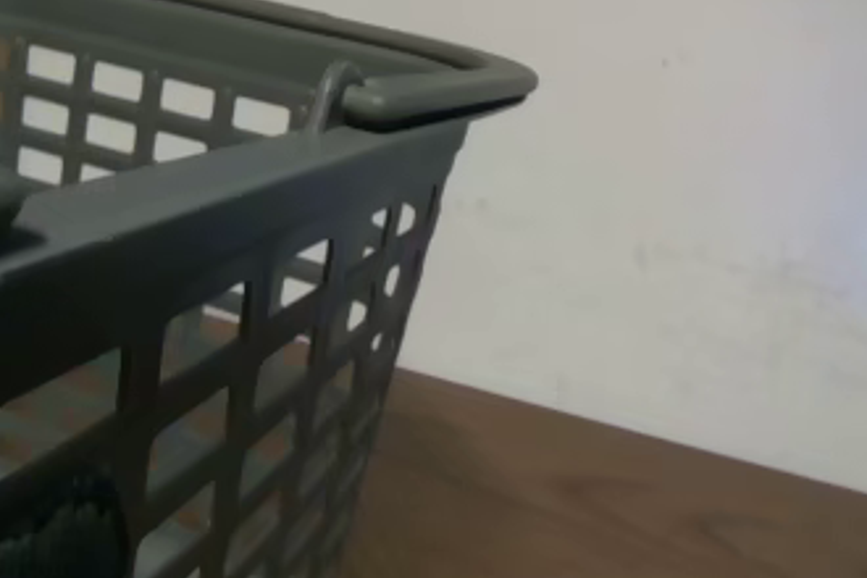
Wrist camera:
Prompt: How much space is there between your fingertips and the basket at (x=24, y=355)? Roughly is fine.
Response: 5 centimeters

